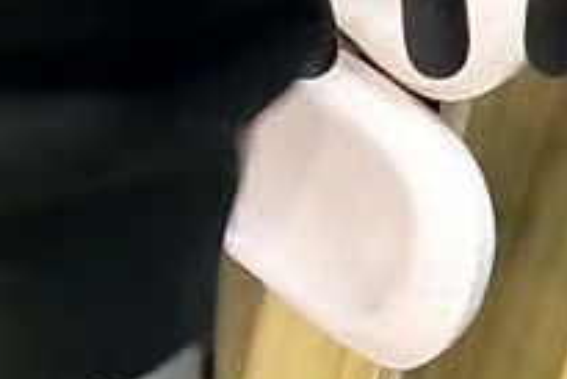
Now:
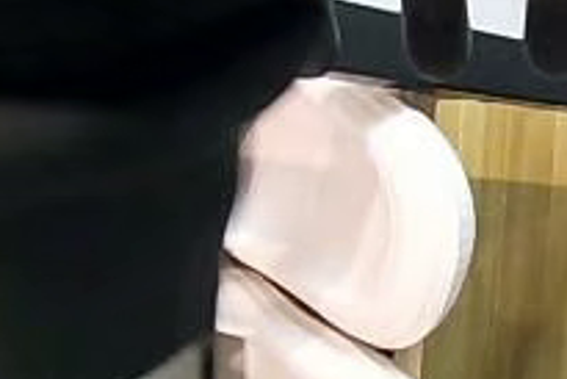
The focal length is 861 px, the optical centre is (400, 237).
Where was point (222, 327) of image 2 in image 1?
hidden
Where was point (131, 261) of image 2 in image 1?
on the gripper
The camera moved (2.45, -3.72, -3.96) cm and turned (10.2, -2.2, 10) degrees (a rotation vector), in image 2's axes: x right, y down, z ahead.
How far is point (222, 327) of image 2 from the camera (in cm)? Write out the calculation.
Match in image 1: hidden, so can't triangulate
Estimated depth ~ 36.7 cm
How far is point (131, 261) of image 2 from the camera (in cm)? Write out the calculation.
Match in image 1: it moves with the camera, so can't triangulate
Estimated depth ~ 5.4 cm
